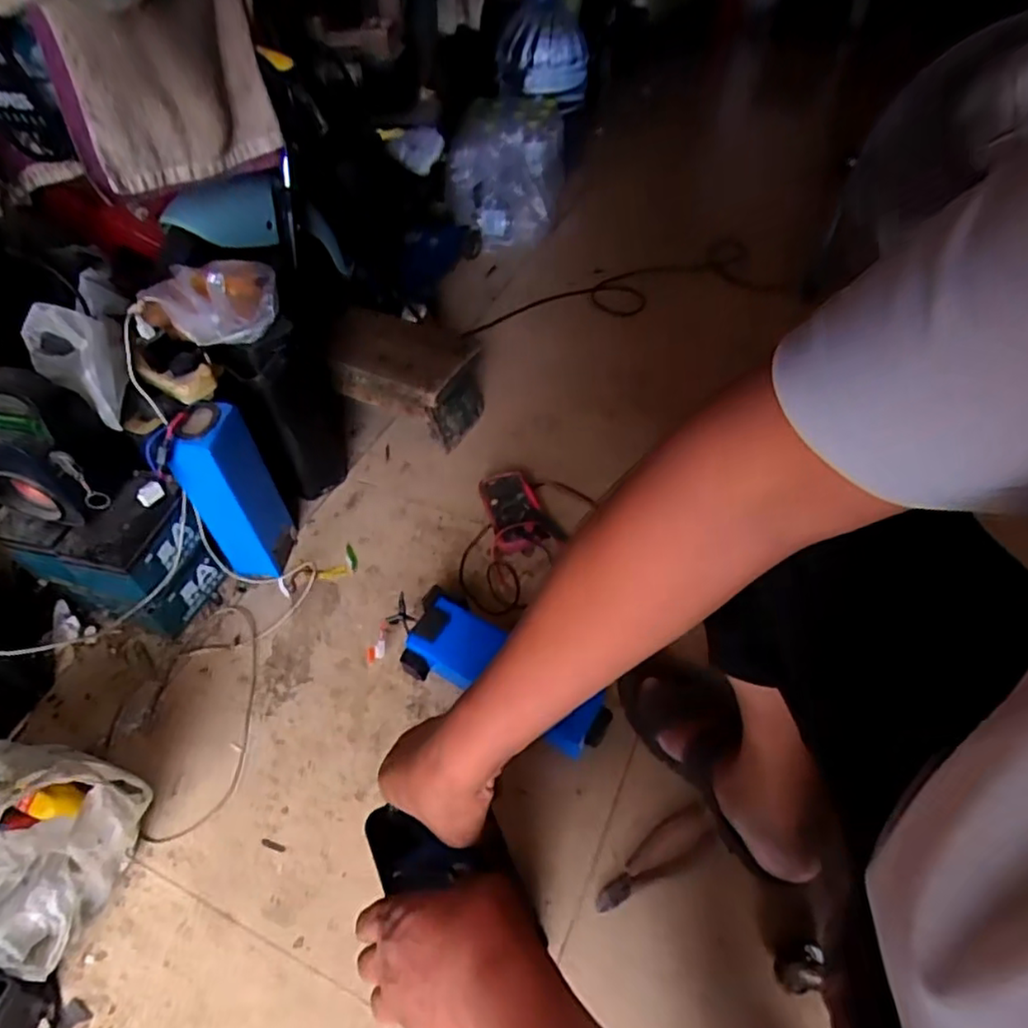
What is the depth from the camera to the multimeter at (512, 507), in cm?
102.9
